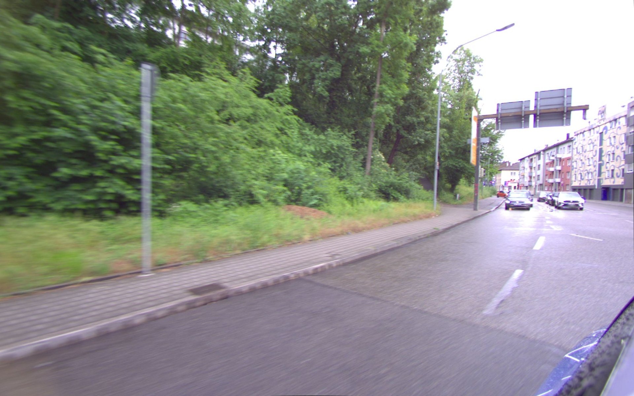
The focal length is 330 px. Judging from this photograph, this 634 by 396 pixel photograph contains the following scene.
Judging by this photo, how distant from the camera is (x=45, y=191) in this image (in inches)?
268

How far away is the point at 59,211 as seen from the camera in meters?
6.78

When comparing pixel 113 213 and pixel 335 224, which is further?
pixel 335 224

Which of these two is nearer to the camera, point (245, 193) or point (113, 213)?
point (113, 213)

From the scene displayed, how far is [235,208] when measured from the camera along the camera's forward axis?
421 inches

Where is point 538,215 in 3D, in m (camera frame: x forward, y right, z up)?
(19.38, 13.35, -1.21)

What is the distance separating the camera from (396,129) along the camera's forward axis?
968 inches

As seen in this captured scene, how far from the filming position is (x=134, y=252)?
587 cm

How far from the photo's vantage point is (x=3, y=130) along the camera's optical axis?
6256 millimetres

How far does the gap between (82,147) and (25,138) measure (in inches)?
39.7

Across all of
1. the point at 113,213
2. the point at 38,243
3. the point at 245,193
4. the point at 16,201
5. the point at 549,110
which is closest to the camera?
the point at 38,243

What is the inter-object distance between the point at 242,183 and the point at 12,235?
673 centimetres

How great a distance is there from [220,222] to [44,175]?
3879 millimetres

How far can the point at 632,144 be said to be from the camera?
48122mm

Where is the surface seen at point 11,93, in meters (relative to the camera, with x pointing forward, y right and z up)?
(6.37, -5.86, 1.89)

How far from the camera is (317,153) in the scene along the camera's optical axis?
18537 millimetres

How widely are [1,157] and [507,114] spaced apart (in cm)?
2510

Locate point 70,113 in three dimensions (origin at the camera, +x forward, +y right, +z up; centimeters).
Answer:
(689, -509, 163)

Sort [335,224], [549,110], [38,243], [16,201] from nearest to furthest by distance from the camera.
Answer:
[38,243], [16,201], [335,224], [549,110]

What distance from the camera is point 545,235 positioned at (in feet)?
35.9

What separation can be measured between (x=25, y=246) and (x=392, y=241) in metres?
7.64

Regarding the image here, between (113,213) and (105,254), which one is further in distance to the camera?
(113,213)

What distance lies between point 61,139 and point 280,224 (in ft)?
17.0
